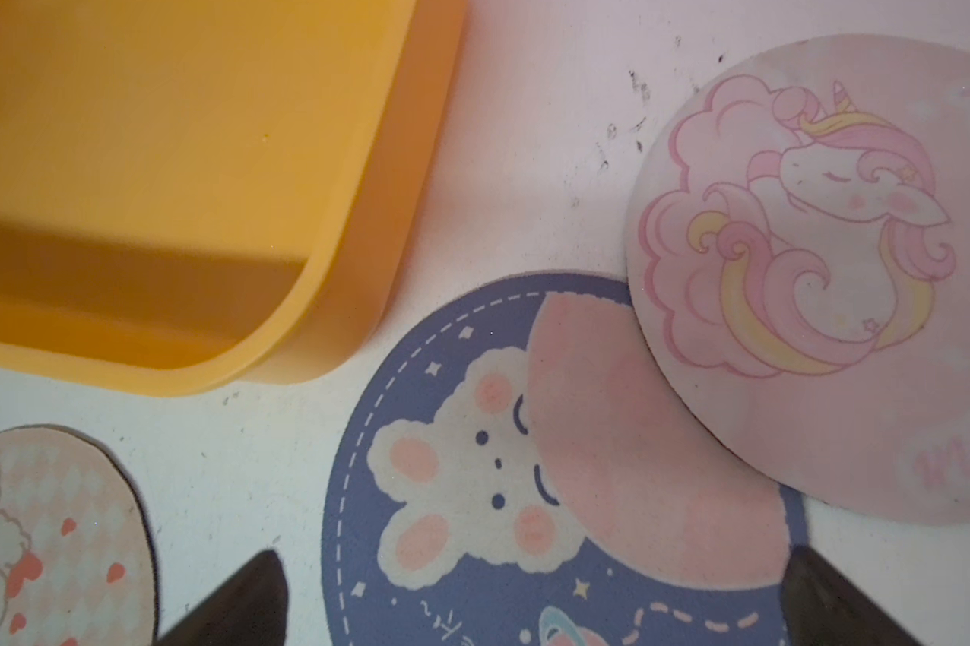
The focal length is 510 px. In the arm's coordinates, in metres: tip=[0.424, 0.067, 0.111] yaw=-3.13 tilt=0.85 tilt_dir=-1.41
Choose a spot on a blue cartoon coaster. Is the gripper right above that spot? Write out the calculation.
Blue cartoon coaster: pixel (555, 545)
Spot straight below the gripper: (590, 543)
Offset right in the picture ~ -0.013 m
Offset up in the picture ~ -0.001 m
Picture right, in the arm's axes = (cos(yaw), sin(yaw)) = (cos(-3.13), sin(-3.13)) = (-1.000, -0.012)
Picture up, in the arm's axes = (-sin(yaw), cos(yaw)) = (0.012, -1.000)
Move = offset right * picture right + offset up * picture up = -0.013 * (-1.000, -0.012) + (-0.001) * (0.012, -1.000) = (0.013, 0.001) m
New position = tip + move = (0.424, 0.067) + (0.013, 0.001) = (0.437, 0.068) m
Length of the move = sqrt(0.013**2 + 0.001**2) = 0.013 m
Lined up (within 0.02 m)? 0.013 < 0.02, so yes
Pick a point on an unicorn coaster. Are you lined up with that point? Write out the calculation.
Unicorn coaster: pixel (899, 276)
Spot straight below the gripper: (590, 543)
Offset right in the picture ~ 0.119 m
Offset up in the picture ~ 0.088 m
Picture right, in the arm's axes = (cos(yaw), sin(yaw)) = (cos(-3.13), sin(-3.13)) = (-1.000, -0.012)
Picture up, in the arm's axes = (-sin(yaw), cos(yaw)) = (0.012, -1.000)
Move = offset right * picture right + offset up * picture up = 0.119 * (-1.000, -0.012) + 0.088 * (0.012, -1.000) = (-0.118, -0.089) m
New position = tip + move = (0.424, 0.067) + (-0.118, -0.089) = (0.306, -0.022) m
Length of the move = sqrt((-0.118)**2 + (-0.089)**2) = 0.148 m
Lined up (within 0.02 m)? 0.148 >= 0.02, so no
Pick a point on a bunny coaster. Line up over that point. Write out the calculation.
Bunny coaster: pixel (2, 612)
Spot straight below the gripper: (590, 543)
Offset right in the picture ~ -0.250 m
Offset up in the picture ~ -0.030 m
Picture right, in the arm's axes = (cos(yaw), sin(yaw)) = (cos(-3.13), sin(-3.13)) = (-1.000, -0.012)
Picture up, in the arm's axes = (-sin(yaw), cos(yaw)) = (0.012, -1.000)
Move = offset right * picture right + offset up * picture up = -0.250 * (-1.000, -0.012) + (-0.030) * (0.012, -1.000) = (0.250, 0.033) m
New position = tip + move = (0.424, 0.067) + (0.250, 0.033) = (0.674, 0.100) m
Length of the move = sqrt(0.250**2 + 0.033**2) = 0.252 m
Lined up already (within 0.02 m)? 0.252 >= 0.02, so no
